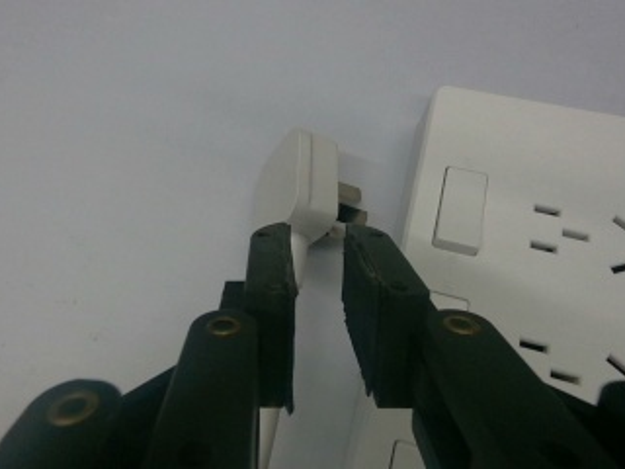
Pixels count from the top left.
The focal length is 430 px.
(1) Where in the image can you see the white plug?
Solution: (301, 180)
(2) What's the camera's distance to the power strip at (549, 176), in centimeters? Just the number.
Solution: 14.7
